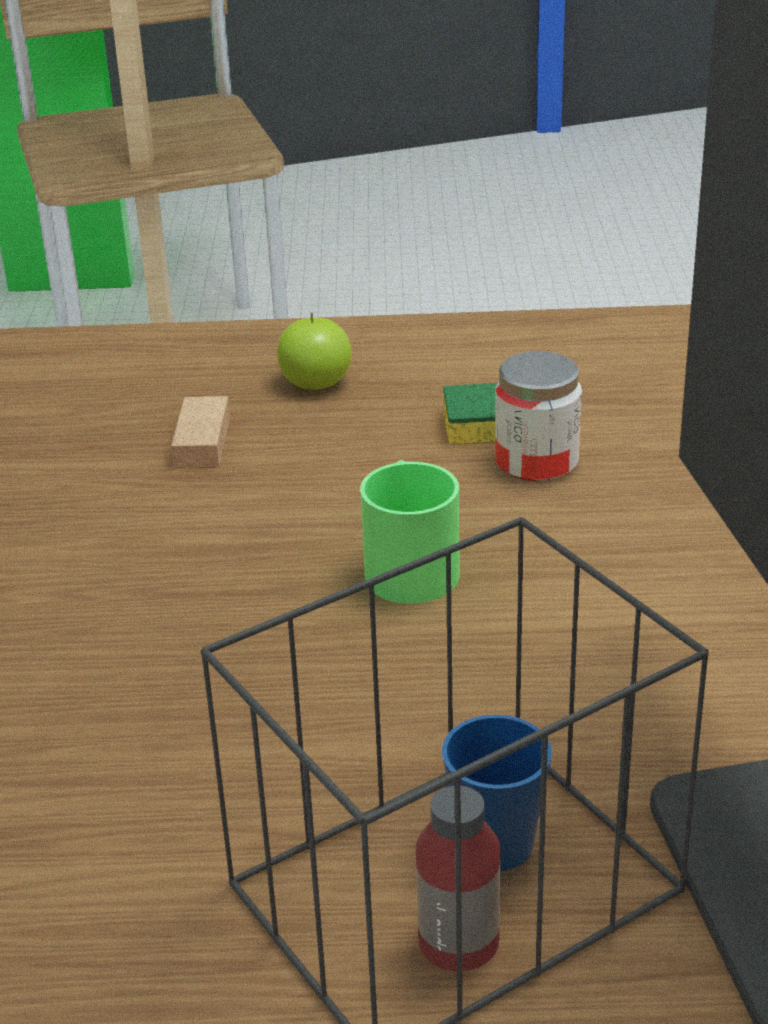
the jar at (537, 415) distance from viewpoint: 1.319 m
the bottle at (443, 884) camera distance: 0.877 m
the box at (200, 432) depth from viewpoint: 1.404 m
farther item, the cup at (508, 801) vs the spot at (61, 744): the spot at (61, 744)
depth reading for the spot at (694, 844): 0.978 m
camera-to-spot at (742, 792) distance: 1.016 m
